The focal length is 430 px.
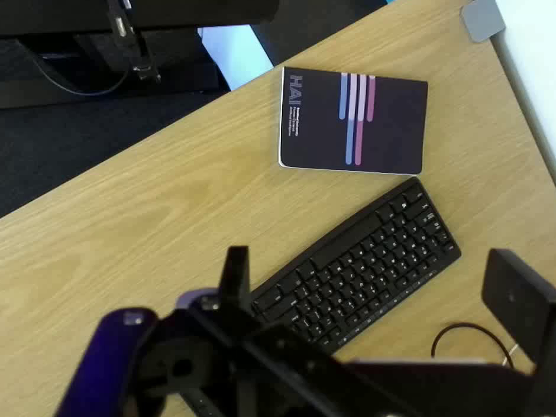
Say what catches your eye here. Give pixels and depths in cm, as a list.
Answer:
- notebook (354,123): 58.2 cm

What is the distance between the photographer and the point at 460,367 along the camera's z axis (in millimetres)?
94

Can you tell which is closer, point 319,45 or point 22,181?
point 319,45

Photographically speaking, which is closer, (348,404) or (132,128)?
(348,404)

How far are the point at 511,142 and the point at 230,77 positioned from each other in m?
0.743

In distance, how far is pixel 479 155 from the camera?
2.105ft

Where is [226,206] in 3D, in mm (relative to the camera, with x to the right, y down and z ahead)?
(-67, -3, 574)

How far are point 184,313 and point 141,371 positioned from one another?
0.025 m

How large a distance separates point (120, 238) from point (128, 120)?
72.9 cm

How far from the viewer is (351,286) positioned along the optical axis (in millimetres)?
604

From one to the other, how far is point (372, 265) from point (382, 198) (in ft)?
0.314

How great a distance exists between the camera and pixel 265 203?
58.4 centimetres

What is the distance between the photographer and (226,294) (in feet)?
0.404

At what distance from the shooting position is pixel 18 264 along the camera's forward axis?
1.743 ft

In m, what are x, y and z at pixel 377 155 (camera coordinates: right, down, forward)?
(0.137, -0.072, 0.592)

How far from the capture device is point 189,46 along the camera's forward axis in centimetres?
119.8

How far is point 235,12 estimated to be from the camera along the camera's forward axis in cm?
47.3

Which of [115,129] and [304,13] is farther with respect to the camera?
[115,129]
